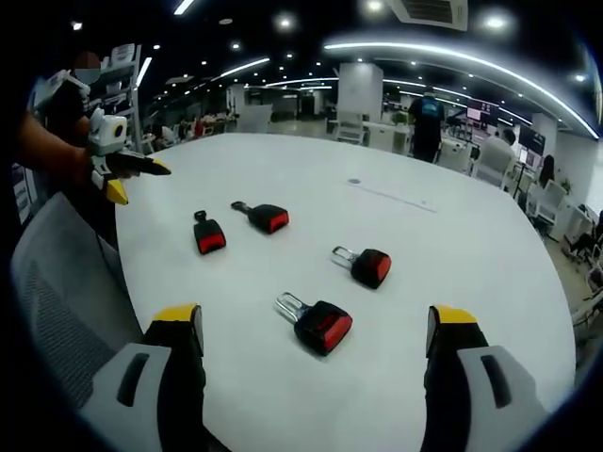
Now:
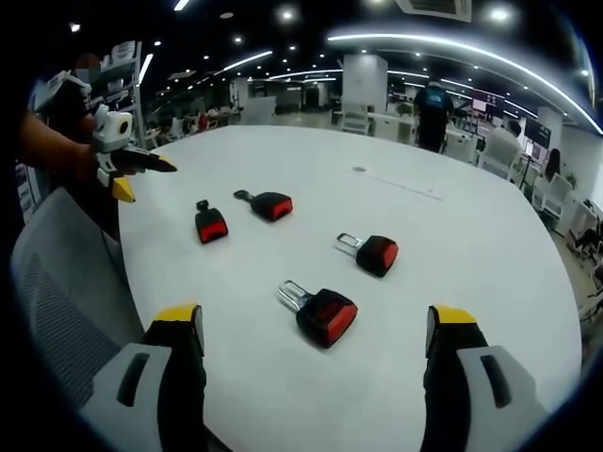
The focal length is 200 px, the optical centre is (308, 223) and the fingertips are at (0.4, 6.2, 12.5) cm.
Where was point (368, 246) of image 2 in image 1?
[363, 259]
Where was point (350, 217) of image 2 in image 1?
[345, 229]
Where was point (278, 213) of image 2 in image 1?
[275, 225]
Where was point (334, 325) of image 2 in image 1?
[330, 335]
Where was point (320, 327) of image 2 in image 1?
[317, 337]
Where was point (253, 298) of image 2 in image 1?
[252, 307]
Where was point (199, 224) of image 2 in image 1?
[197, 235]
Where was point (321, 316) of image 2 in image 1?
[319, 327]
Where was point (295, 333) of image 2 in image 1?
[293, 343]
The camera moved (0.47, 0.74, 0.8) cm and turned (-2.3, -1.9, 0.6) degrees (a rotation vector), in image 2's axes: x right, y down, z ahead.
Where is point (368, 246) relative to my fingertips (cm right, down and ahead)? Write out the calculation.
Same point in image 1: (363, 259)
Lens distortion: small
With the camera's turn undone = (363, 259) rotated by (2.3, 1.9, -0.6) degrees = (370, 250)
Shift in y = 250 - 246 = 4 px, too small to triangulate
Depth by eye: about 25.8 cm
Right of the camera: about 8.1 cm
Down from the camera: about 3.0 cm
From the fingertips = (right, down, depth) - fingertips = (8.1, 3.0, 25.8) - (0.4, 6.2, 12.5) = (7.7, -3.2, 13.3) cm
Between the fingers? no
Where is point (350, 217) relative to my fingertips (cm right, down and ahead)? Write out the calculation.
Same point in image 1: (345, 229)
Lens distortion: small
With the camera's turn undone = (345, 229) rotated by (2.3, 1.9, -0.6) degrees = (352, 221)
Shift in y = 221 - 217 = 4 px, too small to triangulate
Depth by eye: about 36.3 cm
Right of the camera = (x - centre x) * depth / focal length = (350 - 308) * 36.3 / 200 = 7.6 cm
Down from the camera = (y - centre y) * depth / focal length = (217 - 223) * 36.3 / 200 = -1.1 cm
From the fingertips = (right, down, depth) - fingertips = (7.6, -1.1, 36.3) - (0.4, 6.2, 12.5) = (7.2, -7.3, 23.8) cm
Between the fingers? no
